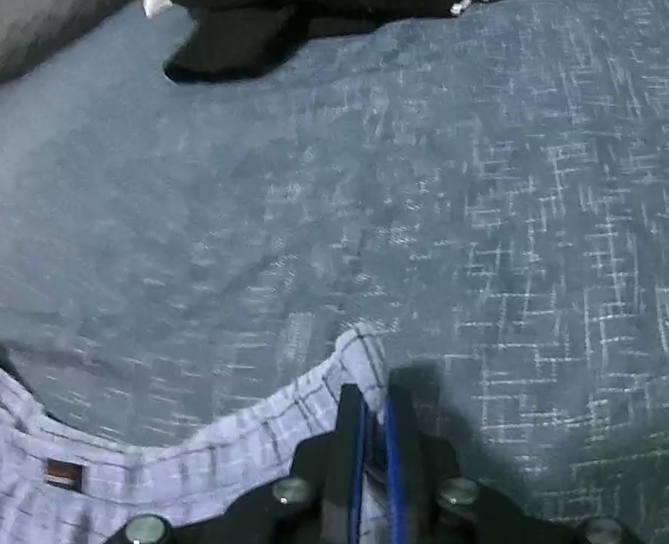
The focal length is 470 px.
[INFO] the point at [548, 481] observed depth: 12.0 centimeters
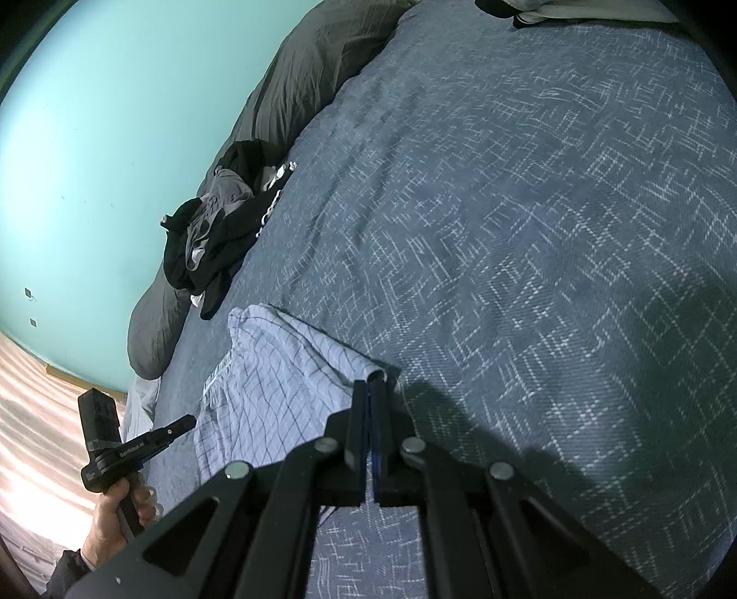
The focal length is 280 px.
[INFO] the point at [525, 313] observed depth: 10.0 centimeters
